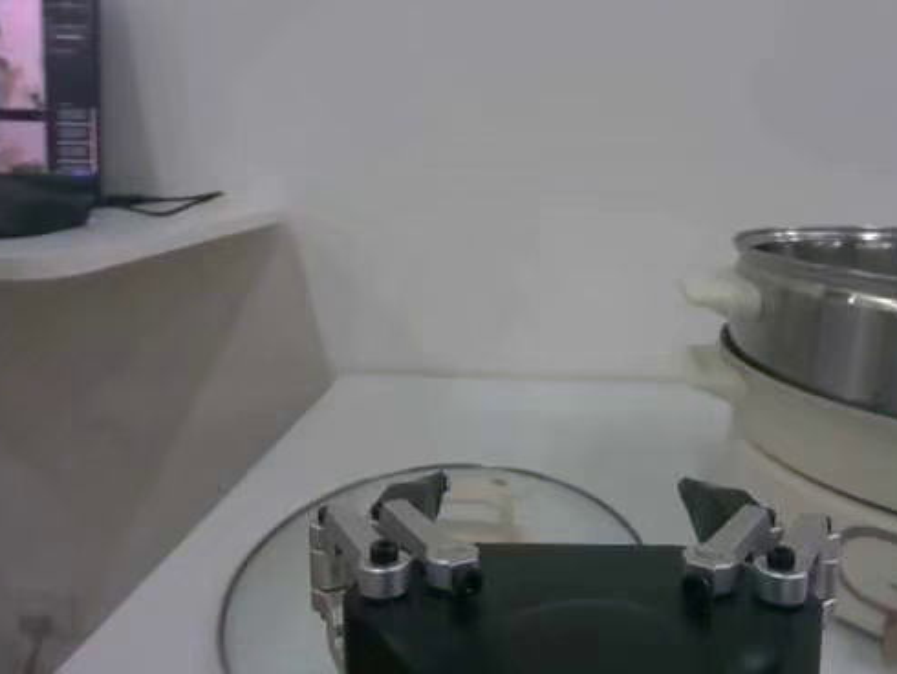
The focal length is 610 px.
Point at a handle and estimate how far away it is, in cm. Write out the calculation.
Position in the image: (725, 293)
Opposite edges: (686, 296), (759, 291)
Apparent size = √((759 − 686)² + (296 − 291)²) = 73 px
Physical size ≈ 4.5 cm
Depth = focal length × physical size ÷ apparent size = 610 × 4.5 ÷ 73 = 37.6 cm
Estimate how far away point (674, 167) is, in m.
0.708
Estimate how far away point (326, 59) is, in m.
0.683
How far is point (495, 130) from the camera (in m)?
0.700
